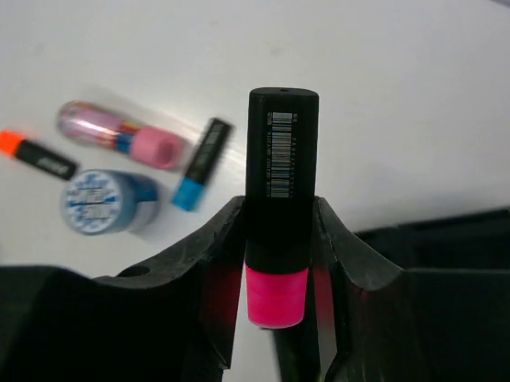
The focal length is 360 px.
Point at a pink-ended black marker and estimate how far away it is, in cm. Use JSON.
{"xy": [281, 156], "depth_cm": 13.2}
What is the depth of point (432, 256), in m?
0.311
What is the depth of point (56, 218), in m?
0.416
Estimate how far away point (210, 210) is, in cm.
39.2
